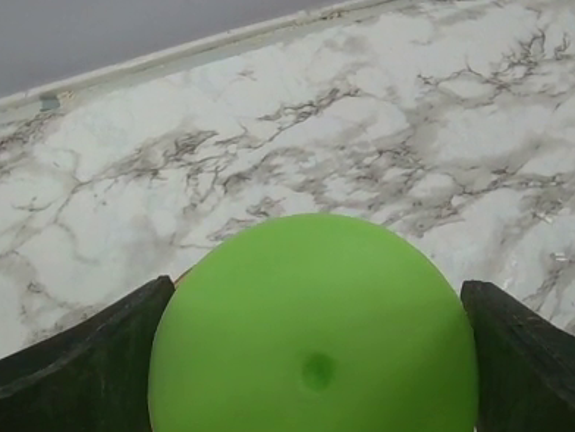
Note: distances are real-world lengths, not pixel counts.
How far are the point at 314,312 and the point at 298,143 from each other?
1.401 ft

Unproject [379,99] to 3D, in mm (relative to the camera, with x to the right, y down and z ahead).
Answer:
(90, -114, 555)

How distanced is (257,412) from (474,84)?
50.9cm

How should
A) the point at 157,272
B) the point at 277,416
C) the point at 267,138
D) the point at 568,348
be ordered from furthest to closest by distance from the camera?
1. the point at 267,138
2. the point at 157,272
3. the point at 277,416
4. the point at 568,348

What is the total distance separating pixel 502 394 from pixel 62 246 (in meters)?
0.467

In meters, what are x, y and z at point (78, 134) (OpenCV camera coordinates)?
(-0.188, -0.074, 0.543)

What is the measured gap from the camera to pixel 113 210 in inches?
20.54

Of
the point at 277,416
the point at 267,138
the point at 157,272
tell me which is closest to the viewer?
the point at 277,416

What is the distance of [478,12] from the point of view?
1.922 ft

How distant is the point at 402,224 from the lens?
51.9 cm

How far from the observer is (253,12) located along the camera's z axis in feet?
1.868

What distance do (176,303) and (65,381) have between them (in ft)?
0.135

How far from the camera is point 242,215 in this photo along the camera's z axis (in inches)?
20.51

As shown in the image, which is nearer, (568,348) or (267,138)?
(568,348)

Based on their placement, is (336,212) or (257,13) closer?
(336,212)

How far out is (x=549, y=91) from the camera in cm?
55.8

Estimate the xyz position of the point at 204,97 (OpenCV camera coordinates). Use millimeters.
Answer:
(-77, -111, 555)

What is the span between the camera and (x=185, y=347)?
0.127 m

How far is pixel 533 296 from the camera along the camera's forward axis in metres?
0.499

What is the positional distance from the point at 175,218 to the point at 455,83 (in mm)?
300

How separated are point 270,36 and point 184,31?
0.083 m

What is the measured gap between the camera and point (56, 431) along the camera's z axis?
3.51 inches

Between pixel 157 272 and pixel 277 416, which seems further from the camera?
pixel 157 272
